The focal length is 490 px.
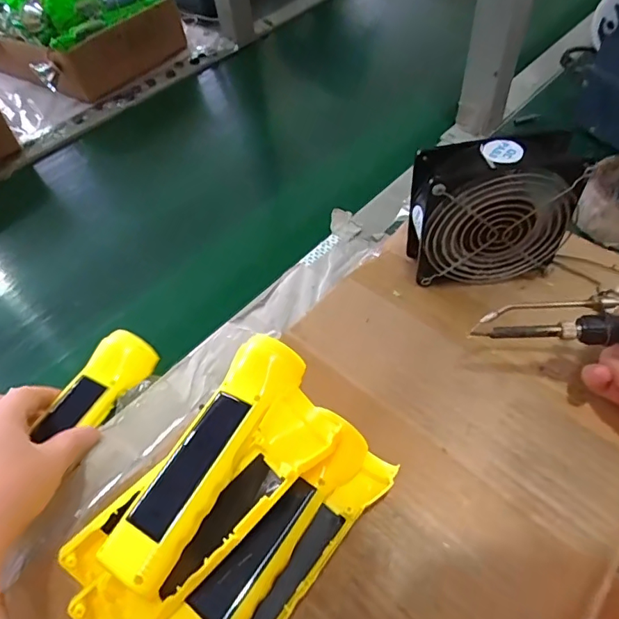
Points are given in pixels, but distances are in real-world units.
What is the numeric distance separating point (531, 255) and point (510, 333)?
103 mm

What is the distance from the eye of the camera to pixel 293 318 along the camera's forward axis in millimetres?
433

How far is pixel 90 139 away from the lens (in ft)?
2.481

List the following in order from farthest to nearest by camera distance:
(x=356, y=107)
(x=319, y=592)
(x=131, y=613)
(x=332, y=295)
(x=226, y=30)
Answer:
(x=356, y=107) → (x=226, y=30) → (x=332, y=295) → (x=319, y=592) → (x=131, y=613)

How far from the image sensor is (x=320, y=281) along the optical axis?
458 mm

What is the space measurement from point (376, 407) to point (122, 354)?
8.44 inches

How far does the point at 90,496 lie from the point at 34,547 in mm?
43

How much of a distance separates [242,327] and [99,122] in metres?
0.456

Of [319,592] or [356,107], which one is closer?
[319,592]

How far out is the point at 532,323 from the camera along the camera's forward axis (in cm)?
33.6

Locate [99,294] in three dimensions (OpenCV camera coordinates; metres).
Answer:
(-0.409, -0.030, 0.932)

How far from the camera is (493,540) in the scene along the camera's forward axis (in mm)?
317

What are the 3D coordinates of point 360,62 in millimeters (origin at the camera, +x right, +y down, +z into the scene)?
(119, -576, 1107)

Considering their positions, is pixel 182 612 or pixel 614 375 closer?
pixel 182 612

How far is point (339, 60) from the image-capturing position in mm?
1124

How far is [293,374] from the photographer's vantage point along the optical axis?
1.092 ft

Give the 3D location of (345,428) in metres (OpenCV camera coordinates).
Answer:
(0.024, 0.079, 0.329)

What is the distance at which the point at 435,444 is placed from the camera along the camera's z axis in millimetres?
355

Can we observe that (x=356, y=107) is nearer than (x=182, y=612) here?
No

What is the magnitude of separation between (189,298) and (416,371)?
0.765 meters

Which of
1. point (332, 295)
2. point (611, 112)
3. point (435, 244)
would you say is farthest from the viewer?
point (611, 112)

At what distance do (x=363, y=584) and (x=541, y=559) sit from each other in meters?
0.110

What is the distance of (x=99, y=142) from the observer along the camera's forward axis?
0.779m
